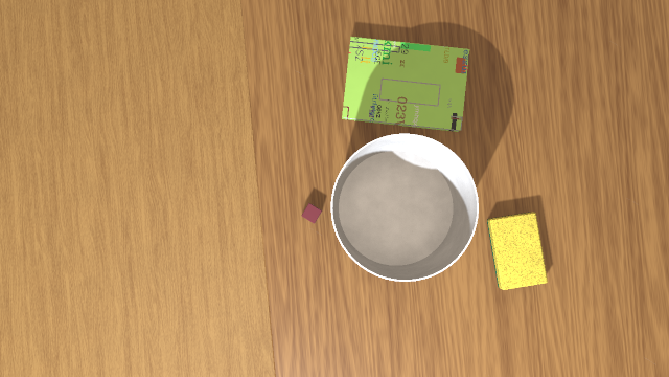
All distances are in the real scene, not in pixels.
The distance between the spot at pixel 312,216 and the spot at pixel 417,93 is 23.8 cm.
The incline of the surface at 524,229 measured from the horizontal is 0 deg.
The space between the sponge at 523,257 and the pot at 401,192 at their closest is 4.6 cm.
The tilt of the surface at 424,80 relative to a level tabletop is 0 deg.
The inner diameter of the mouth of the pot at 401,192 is 18.7 cm.
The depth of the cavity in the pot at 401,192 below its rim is 13.6 cm.
